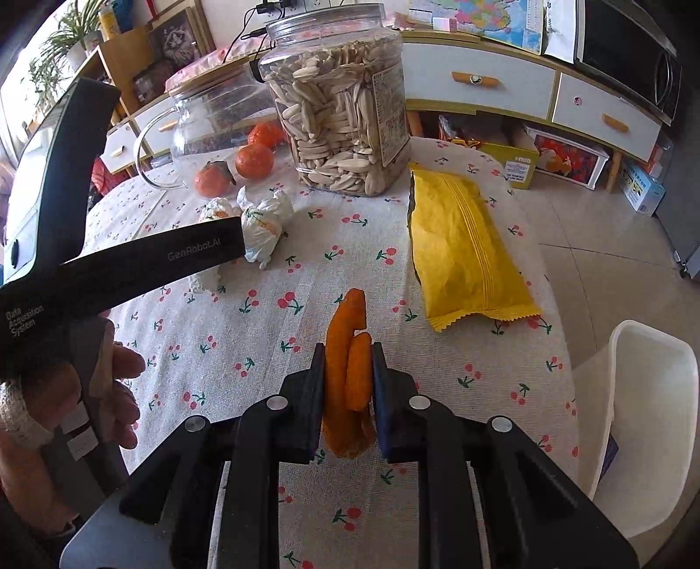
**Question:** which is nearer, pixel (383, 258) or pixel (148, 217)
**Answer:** Pixel (383, 258).

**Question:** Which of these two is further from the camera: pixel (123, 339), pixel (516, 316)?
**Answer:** Pixel (123, 339).

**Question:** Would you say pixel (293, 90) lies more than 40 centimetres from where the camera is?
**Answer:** No.

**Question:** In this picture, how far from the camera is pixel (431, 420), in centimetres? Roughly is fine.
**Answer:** About 7 centimetres.

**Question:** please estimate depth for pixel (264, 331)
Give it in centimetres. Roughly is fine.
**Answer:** About 16 centimetres.

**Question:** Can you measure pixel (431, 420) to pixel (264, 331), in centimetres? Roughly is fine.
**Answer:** About 12 centimetres.

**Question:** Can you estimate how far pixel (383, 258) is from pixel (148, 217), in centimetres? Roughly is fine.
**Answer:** About 29 centimetres.

